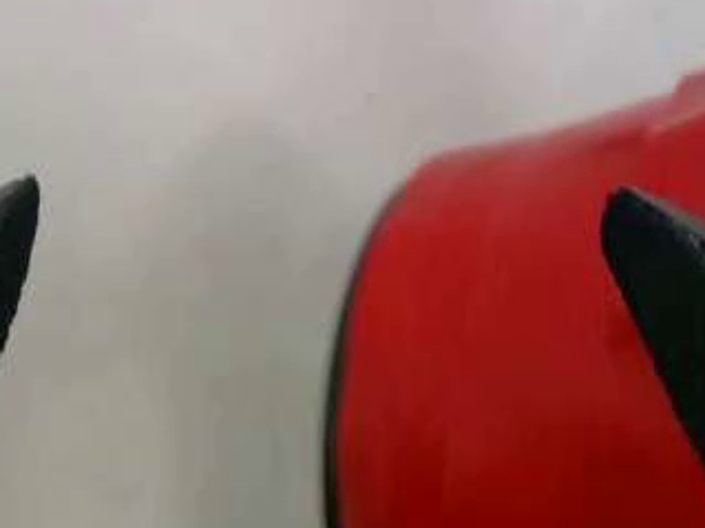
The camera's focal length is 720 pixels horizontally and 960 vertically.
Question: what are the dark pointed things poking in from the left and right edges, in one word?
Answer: fingers

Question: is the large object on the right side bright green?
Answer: no, the large object on the right is red.

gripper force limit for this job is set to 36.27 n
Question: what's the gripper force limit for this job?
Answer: the gripper force limit is 36.27 n.

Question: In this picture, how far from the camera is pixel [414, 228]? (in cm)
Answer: 26.1 centimetres

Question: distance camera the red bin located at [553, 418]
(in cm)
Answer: 20.1 centimetres

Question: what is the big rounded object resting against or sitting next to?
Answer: a pale, whitish surface

